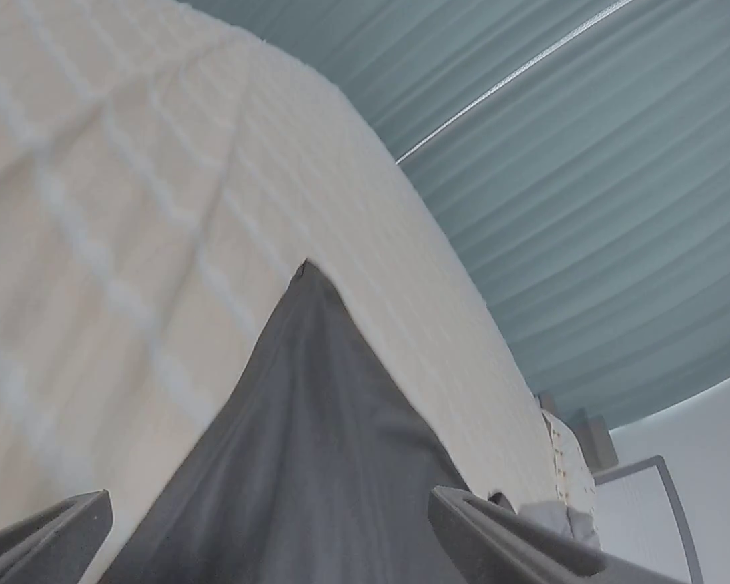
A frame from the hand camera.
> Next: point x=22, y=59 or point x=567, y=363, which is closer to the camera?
point x=22, y=59
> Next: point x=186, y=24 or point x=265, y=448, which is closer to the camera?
point x=265, y=448
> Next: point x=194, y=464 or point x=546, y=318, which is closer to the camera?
point x=194, y=464
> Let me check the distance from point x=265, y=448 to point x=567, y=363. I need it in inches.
71.2 in
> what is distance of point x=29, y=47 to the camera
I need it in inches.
6.2 in
